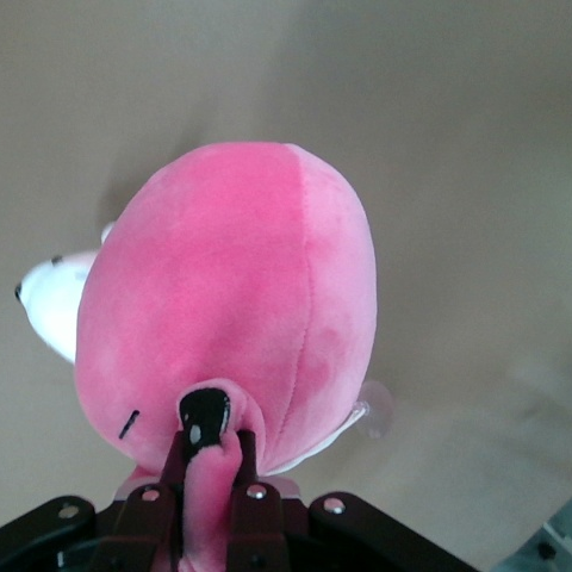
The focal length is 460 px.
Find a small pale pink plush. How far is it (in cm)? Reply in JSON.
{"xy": [230, 283], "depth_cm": 18.1}
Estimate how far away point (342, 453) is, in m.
0.664
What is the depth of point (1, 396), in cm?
61.2
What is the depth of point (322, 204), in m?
0.207
